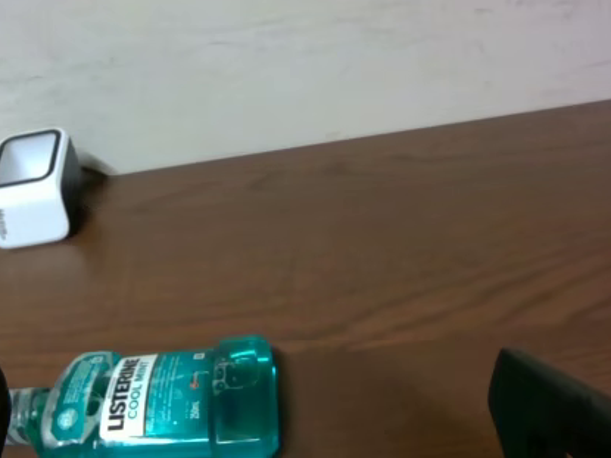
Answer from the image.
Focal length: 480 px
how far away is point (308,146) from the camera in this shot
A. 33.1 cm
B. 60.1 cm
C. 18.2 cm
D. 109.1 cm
B. 60.1 cm
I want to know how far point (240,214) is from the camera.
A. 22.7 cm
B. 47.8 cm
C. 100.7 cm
B. 47.8 cm
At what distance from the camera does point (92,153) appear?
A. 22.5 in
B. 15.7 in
A. 22.5 in
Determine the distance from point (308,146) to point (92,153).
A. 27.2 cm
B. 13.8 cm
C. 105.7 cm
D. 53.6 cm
A. 27.2 cm
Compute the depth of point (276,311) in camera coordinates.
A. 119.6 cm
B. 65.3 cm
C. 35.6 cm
C. 35.6 cm
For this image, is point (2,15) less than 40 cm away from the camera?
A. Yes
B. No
B. No
